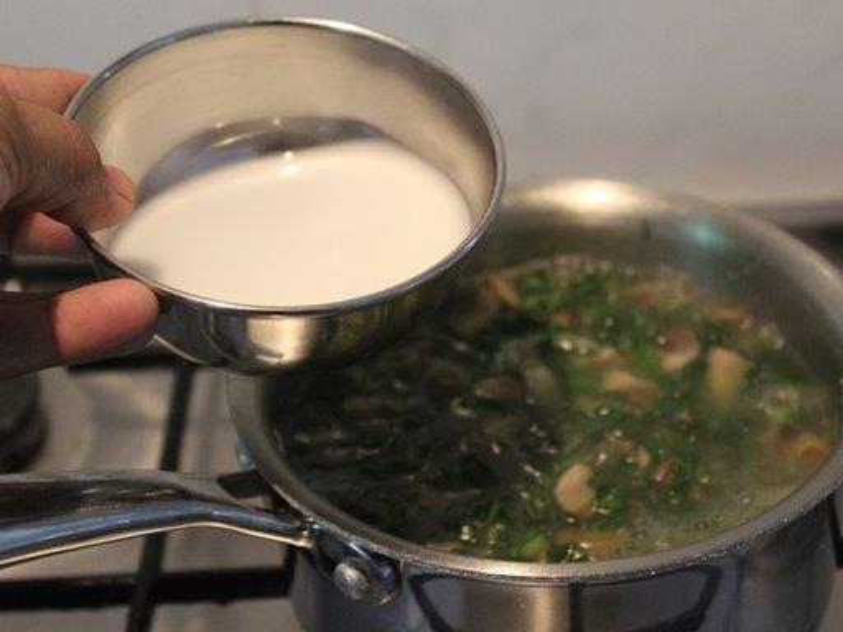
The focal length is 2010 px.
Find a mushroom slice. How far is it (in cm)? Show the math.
Location: (725, 376)
Endpoints: (721, 407), (728, 349)
Apparent span = √((728 - 721)² + (407 - 349)²) = 58 px
Actual span ≈ 1.6 cm
Distance = focal length × actual span / apparent span = 2010 × 1.6 / 58 = 55.4 cm
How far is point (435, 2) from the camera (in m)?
0.59
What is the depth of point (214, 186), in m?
0.51
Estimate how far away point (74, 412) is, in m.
0.57
